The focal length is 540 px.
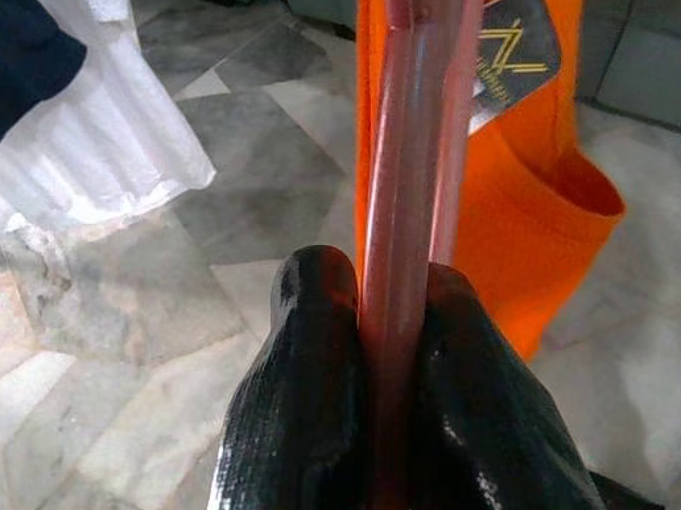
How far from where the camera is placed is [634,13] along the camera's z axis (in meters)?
0.809

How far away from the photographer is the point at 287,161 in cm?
104.7

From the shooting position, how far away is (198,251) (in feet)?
3.120

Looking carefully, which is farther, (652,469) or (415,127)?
(652,469)

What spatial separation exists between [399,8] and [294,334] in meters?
0.048

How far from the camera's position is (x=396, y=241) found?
7.1cm

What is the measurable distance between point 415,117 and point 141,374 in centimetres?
85.8

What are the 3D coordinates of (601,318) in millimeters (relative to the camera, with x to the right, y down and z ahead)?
(408, 99, 839)

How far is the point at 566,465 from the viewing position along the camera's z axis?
0.059 m

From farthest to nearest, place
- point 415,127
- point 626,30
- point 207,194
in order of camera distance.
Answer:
point 207,194 > point 626,30 > point 415,127

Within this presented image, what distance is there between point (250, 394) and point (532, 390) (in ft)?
0.110

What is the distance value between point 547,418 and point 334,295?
31 mm

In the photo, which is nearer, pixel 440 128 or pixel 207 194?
pixel 440 128

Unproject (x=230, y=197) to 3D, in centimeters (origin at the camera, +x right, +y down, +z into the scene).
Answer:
(-20.9, -11.0, 101.1)

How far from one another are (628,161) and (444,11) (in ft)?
3.390

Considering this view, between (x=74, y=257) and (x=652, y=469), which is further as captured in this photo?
(x=74, y=257)

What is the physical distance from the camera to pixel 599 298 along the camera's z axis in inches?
33.67

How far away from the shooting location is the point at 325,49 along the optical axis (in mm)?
1228

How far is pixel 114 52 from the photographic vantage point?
0.734 metres

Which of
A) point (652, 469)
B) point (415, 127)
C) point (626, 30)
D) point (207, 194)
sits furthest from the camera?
point (207, 194)

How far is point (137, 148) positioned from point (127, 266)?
0.709 ft

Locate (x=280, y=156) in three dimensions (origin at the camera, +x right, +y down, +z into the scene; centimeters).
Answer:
(-11.9, -19.6, 105.6)

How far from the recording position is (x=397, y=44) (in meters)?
0.075
